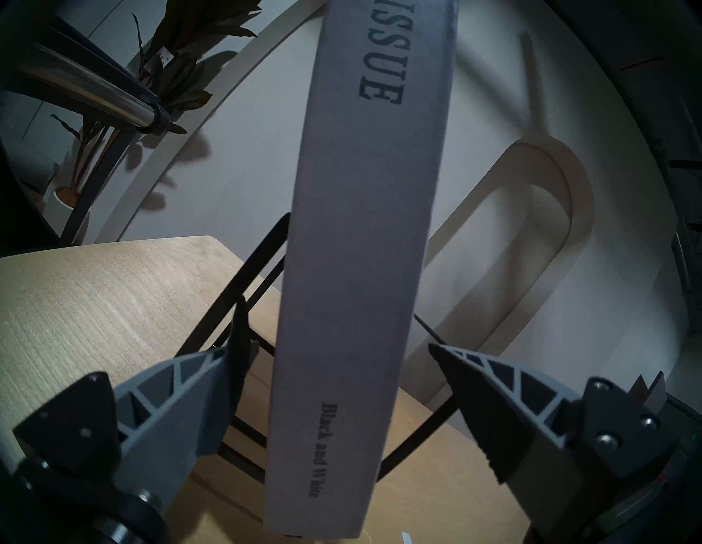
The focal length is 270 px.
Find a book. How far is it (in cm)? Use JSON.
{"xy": [365, 227], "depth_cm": 6.8}
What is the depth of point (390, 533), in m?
0.177
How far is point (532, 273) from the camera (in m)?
1.614
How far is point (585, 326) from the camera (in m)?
1.494
